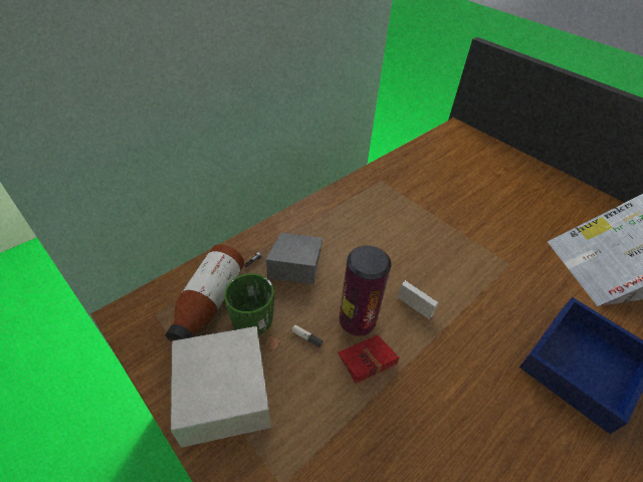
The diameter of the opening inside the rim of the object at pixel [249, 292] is 5.9 cm.
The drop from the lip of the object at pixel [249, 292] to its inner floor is 5.8 cm.
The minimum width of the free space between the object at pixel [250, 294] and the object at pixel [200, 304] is 1.3 cm.
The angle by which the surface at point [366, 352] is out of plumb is 69°.
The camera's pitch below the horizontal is 46°.
